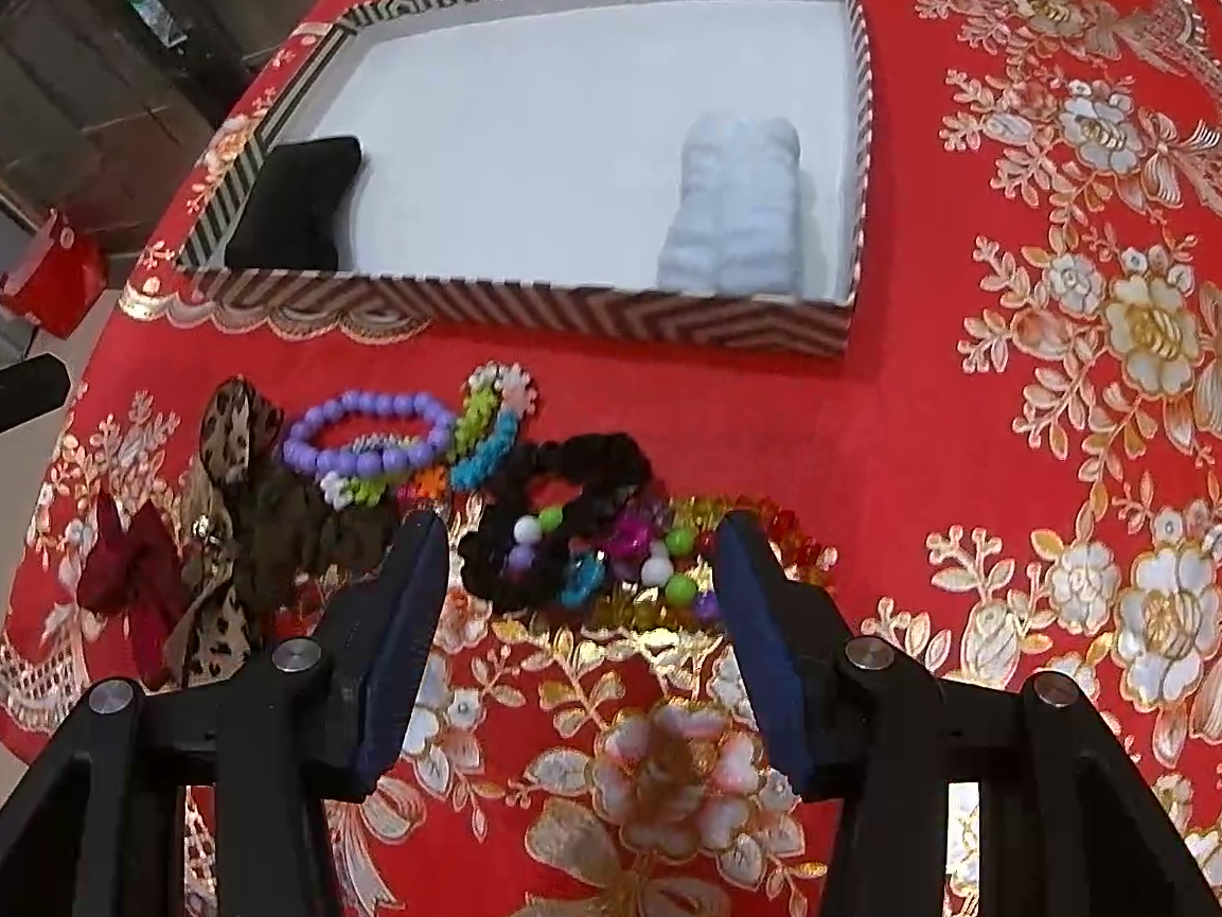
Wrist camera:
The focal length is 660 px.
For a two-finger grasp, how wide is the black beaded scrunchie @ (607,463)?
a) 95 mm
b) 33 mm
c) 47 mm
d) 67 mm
d
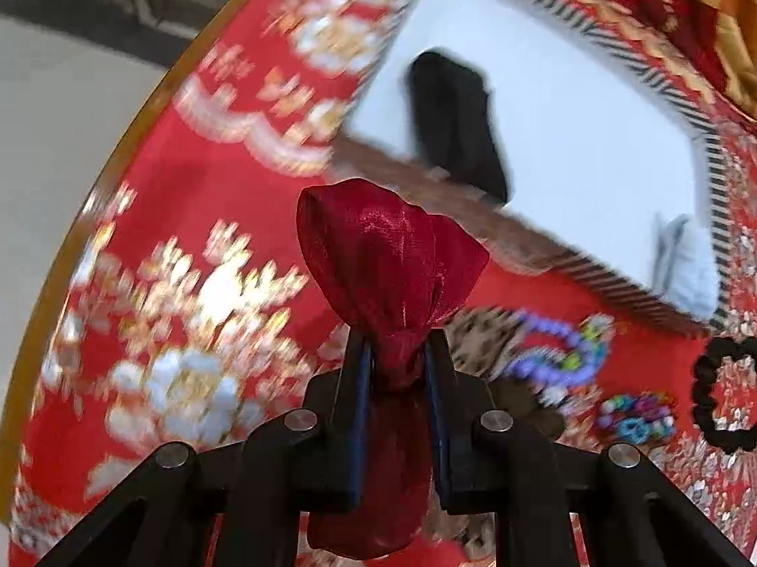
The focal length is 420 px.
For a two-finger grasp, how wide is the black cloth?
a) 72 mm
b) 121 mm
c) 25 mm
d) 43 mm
d
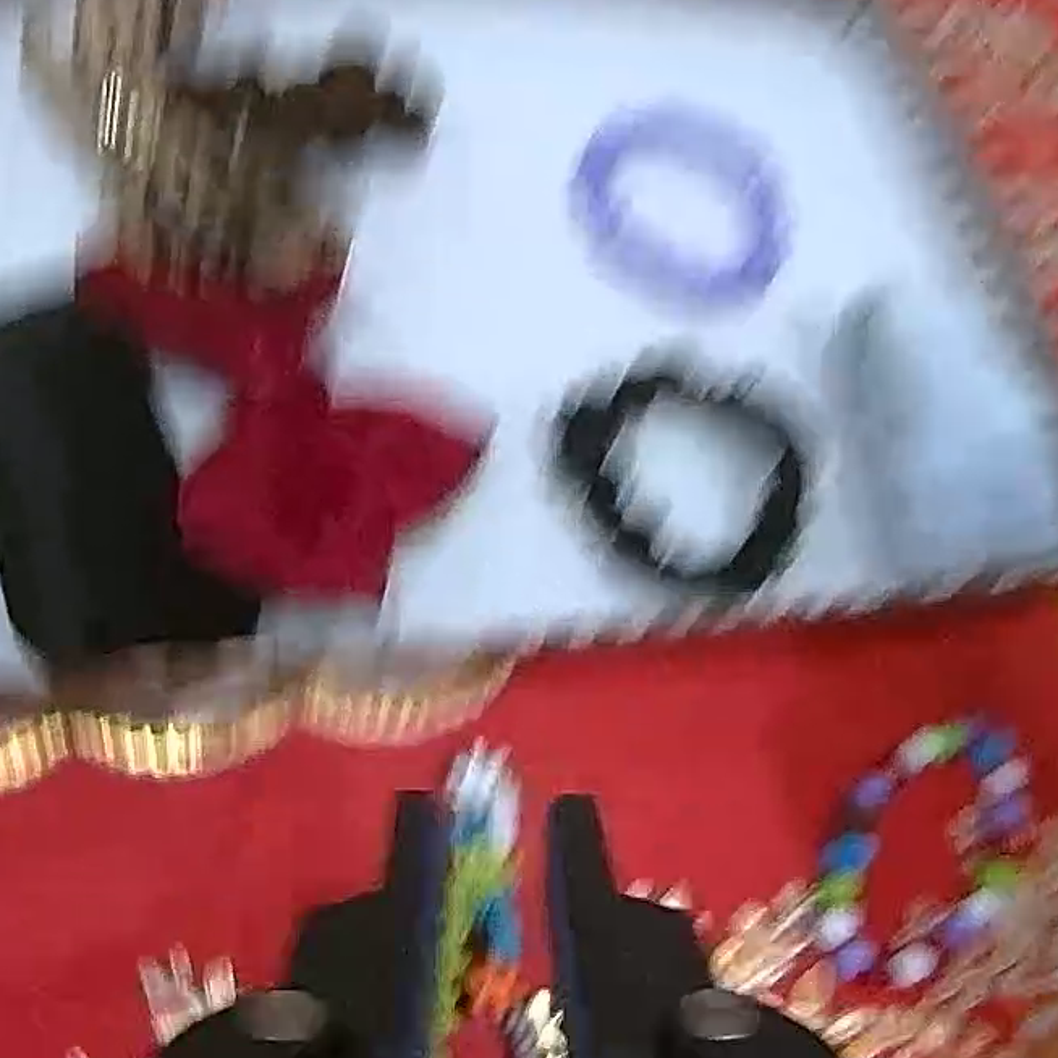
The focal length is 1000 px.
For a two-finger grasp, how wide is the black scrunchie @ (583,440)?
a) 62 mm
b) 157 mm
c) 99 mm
a
